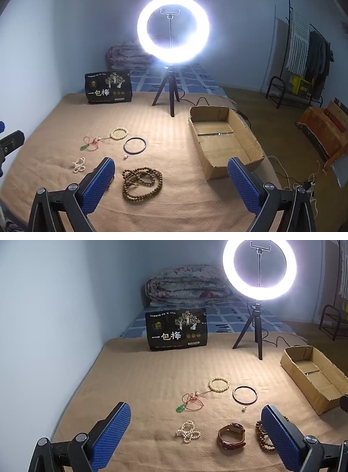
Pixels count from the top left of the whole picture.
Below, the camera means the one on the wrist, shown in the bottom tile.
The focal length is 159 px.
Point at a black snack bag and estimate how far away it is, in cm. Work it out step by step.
Pixel: (177, 329)
Edge pixels: (146, 331), (207, 326)
Size in pixels = √((207 - 146)² + (331 - 326)²) = 61 px
True size ≈ 23.5 cm
Depth = focal length × true size / size in pixels = 159 × 23.5 / 61 = 61.3 cm
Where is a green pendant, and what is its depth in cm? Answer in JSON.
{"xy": [191, 401], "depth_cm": 40.1}
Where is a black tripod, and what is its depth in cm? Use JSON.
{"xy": [257, 321], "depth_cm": 53.2}
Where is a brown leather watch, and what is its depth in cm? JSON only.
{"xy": [231, 435], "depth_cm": 31.0}
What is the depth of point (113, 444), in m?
0.08
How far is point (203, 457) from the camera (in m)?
0.27
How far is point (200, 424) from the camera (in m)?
0.34
